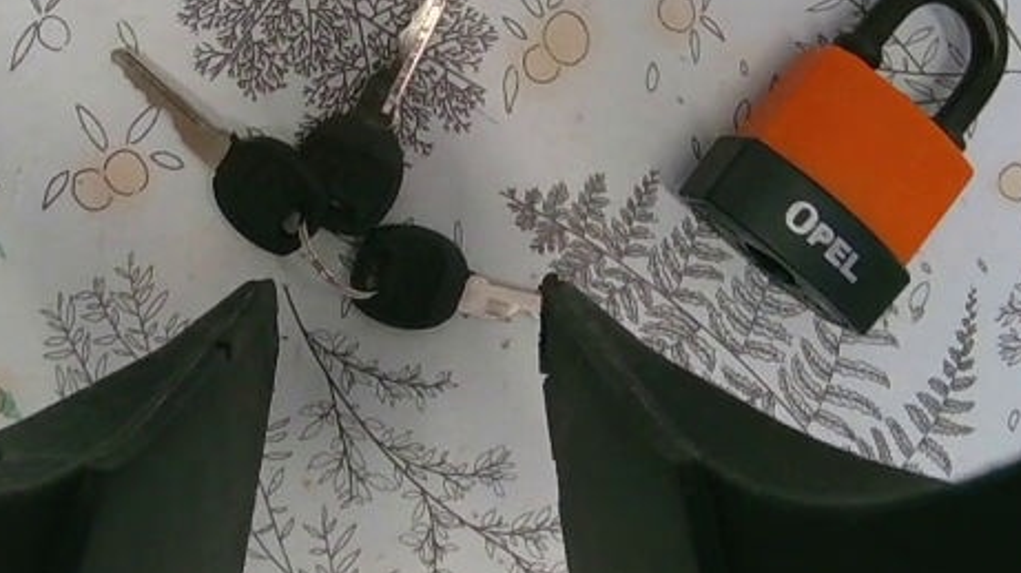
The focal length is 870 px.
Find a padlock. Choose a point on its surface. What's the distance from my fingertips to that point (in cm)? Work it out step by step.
Where the fingertips would meet: pixel (406, 298), depth: about 14.9 cm
Padlock: pixel (840, 175), depth: about 16.7 cm
Forward = object depth - fingertip depth = 16.7 - 14.9 = 1.8 cm
Right of the fingertips: about 8.4 cm
Down from the fingertips: about -2.1 cm
Distance = sqrt(forward^2 + right^2 + down^2) = sqrt(1.8^2 + 8.4^2 + (-2.1)^2) = 8.8 cm
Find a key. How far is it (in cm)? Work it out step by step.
Position in the image: (417, 271)
Opposite edges: (445, 237), (445, 319)
Size in pixels = 319 - 237 = 82 px
Real size: about 1.7 cm
Depth = focal length * real size / size in pixels = 870 * 1.7 / 82 = 18.0 cm
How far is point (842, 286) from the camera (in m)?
0.169
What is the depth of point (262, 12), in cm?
17.7
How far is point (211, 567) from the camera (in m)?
0.102
